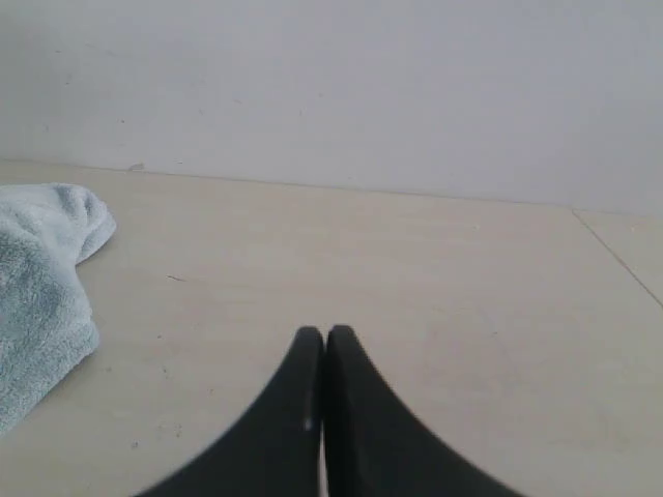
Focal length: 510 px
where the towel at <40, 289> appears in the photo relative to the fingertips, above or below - Above
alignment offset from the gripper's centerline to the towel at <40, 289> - Left: 21 cm, down: 10 cm
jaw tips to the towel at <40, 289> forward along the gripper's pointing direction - 24 cm
